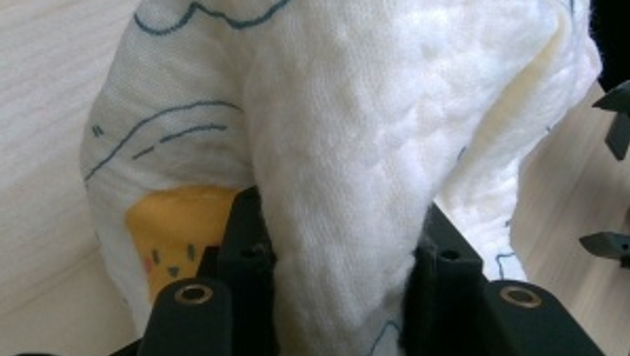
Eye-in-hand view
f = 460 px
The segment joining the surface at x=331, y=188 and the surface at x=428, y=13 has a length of 3.2 cm.
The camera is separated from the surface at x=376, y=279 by 7.6 cm.
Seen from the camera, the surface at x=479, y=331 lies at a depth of 7.2 cm.
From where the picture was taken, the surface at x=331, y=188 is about 7.3 cm away.
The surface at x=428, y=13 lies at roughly 7.5 cm from the camera.
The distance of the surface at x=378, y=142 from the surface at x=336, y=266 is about 2.1 cm.
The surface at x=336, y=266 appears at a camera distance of 7.4 cm.
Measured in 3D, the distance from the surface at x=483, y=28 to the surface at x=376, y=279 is 4.6 cm.
